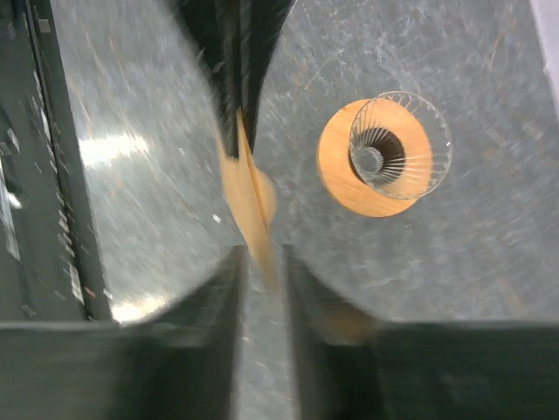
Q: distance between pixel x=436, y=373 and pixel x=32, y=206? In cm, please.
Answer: 52.4 cm
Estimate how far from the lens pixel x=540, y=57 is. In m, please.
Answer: 0.597 m
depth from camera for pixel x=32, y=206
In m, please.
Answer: 0.450 m
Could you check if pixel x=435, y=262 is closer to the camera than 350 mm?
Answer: no
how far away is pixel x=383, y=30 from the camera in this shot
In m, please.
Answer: 0.553 m
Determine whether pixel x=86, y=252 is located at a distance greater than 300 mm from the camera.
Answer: yes
